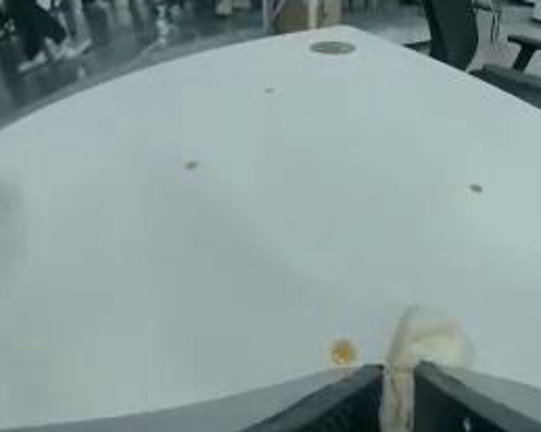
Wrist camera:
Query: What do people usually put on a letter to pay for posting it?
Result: A postage stamp
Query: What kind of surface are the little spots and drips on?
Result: A smooth white tabletop
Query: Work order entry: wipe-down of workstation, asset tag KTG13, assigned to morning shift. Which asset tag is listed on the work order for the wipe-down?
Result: KTG13
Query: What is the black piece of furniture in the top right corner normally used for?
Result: Sitting on
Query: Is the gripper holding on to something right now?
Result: Yes, it is.
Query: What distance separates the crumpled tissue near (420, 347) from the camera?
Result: roughly 10.4 cm
